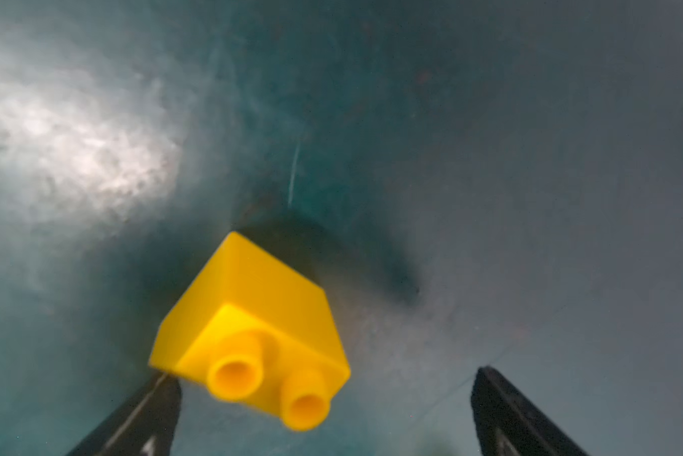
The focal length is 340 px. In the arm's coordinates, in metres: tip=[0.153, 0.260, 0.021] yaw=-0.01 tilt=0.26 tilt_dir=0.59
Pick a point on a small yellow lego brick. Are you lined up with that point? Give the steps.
Small yellow lego brick: pixel (249, 340)
Spot straight below the gripper: (311, 361)
Gap right in the image ≈ -0.018 m
Gap up in the image ≈ 0.035 m
Image right, in the arm's axes = (cos(yaw), sin(yaw)) = (cos(-0.01), sin(-0.01)) = (1.000, -0.010)
Image up, in the arm's axes = (-sin(yaw), cos(yaw)) = (0.010, 1.000)
Move = gap right * image right + gap up * image up = -0.018 * (1.000, -0.010) + 0.035 * (0.010, 1.000) = (-0.018, 0.035) m
Target = tip + move = (0.153, 0.260) + (-0.018, 0.035) = (0.135, 0.295) m
Length of the move = sqrt((-0.018)^2 + 0.035^2) = 0.039 m
Lined up (within 0.02 m)? 0.039 >= 0.02, so no
